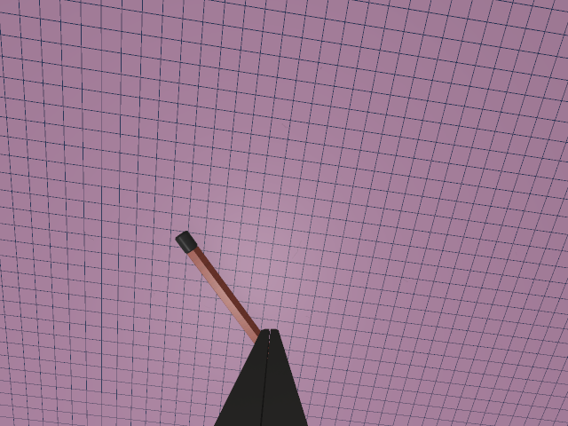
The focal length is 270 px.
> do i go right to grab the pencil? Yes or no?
No
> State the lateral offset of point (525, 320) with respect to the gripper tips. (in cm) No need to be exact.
Right 18cm
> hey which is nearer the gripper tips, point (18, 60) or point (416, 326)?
Point (416, 326)
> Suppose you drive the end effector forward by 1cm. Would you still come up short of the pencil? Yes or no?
Yes
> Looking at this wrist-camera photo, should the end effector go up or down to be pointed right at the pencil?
Up
